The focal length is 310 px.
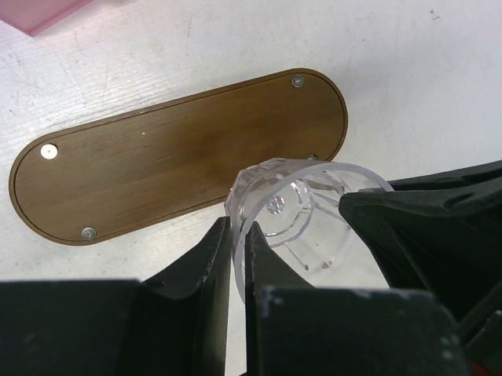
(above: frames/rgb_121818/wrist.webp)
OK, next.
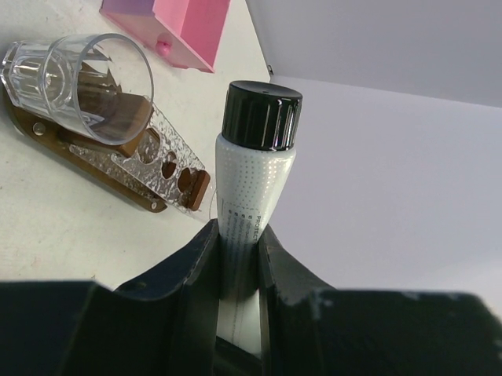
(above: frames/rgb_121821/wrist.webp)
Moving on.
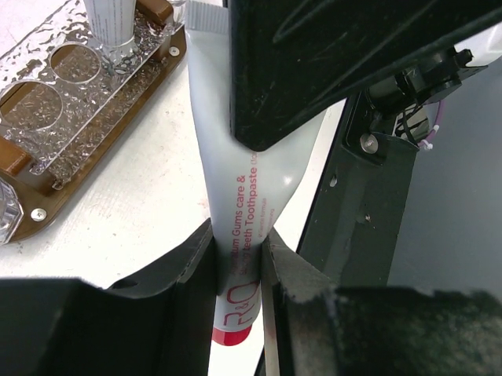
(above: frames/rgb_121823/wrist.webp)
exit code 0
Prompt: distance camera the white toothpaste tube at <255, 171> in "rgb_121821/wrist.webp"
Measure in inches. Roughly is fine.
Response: 4 inches.

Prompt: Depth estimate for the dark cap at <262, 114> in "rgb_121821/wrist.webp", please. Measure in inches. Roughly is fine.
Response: 4 inches.

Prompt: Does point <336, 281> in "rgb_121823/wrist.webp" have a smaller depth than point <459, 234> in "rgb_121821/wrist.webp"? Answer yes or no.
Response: Yes.

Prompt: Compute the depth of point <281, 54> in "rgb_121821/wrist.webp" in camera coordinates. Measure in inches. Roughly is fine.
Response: 33 inches.

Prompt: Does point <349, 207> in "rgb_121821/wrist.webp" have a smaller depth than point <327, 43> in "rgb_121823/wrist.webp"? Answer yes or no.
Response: No.

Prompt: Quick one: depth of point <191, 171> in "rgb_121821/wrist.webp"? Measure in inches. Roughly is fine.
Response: 17 inches.

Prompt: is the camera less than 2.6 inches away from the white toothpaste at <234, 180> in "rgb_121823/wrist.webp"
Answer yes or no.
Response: No.

